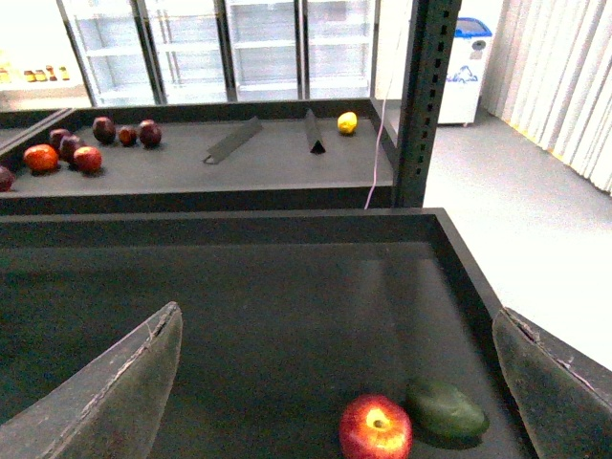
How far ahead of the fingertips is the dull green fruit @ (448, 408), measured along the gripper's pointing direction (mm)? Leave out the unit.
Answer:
206
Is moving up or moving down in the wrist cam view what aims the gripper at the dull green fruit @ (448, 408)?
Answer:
down
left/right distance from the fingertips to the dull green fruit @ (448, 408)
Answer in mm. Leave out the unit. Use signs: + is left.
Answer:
-159
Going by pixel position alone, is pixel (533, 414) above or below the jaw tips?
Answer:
below
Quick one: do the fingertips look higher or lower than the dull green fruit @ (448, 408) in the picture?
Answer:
higher
